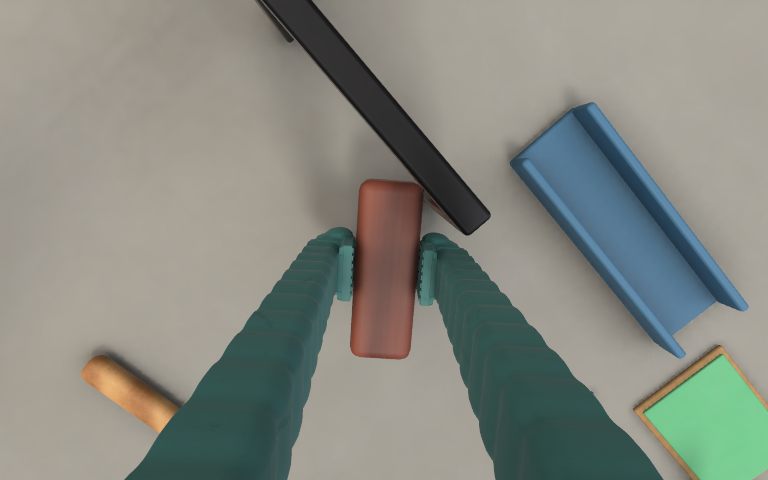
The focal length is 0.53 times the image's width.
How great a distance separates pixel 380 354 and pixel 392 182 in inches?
4.86

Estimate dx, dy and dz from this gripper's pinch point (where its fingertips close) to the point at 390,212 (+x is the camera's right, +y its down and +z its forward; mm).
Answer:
(3, -36, -21)

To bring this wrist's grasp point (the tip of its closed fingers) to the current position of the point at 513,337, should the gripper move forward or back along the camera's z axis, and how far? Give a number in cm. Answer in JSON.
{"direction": "back", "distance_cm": 16.3}

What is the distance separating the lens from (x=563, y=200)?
13.98 inches

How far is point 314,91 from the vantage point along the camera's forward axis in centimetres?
34.5

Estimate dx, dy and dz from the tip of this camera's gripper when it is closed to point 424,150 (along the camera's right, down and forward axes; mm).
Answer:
(19, -63, -93)

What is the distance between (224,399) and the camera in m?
0.095

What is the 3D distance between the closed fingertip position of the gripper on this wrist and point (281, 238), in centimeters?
11.3

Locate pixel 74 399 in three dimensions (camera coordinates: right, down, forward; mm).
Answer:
(-291, 150, 391)

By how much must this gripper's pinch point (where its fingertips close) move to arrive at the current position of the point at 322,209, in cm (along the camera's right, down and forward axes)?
(-5.5, -4.4, 6.0)

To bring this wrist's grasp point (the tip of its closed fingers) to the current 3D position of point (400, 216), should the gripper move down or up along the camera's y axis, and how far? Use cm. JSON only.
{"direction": "up", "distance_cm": 3.4}

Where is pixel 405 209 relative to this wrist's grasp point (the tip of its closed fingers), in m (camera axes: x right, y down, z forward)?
(0.013, -0.038, -0.021)

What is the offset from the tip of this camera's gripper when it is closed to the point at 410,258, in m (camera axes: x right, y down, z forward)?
(0.017, -0.005, -0.015)

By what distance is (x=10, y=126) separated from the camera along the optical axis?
1.139 feet

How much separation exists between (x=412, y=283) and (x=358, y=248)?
4.5 cm

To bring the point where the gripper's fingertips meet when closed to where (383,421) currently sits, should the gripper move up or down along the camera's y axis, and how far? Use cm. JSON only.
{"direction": "down", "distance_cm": 15.6}

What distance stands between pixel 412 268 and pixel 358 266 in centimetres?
3.8

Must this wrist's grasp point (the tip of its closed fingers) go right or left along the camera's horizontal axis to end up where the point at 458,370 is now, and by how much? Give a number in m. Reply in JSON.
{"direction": "right", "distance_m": 0.068}

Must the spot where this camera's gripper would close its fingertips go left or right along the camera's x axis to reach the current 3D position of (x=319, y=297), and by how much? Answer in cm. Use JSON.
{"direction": "left", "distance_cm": 2.9}

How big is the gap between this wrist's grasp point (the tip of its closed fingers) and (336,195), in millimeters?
91
